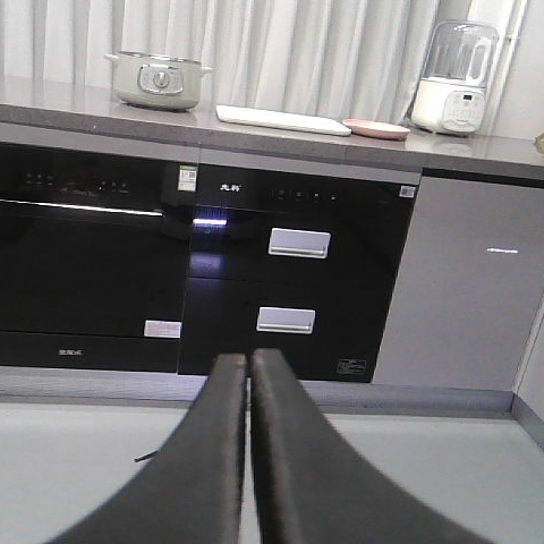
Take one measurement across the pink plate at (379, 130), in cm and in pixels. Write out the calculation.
Real size ≈ 17.8 cm
Endpoints: (344, 125), (407, 134)
Apparent size = sqrt((407 - 344)^2 + (134 - 125)^2) = 64 px
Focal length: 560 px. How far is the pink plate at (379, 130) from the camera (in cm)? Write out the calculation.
Distance = focal length * real size / apparent size = 560 * 17.8 / 64 = 155.8 cm
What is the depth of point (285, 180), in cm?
143.8
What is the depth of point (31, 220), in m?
1.388
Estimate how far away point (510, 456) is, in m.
1.633
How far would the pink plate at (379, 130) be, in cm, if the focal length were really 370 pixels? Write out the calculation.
Distance = focal length * real size / apparent size = 370 * 17.8 / 64 = 102.9 cm
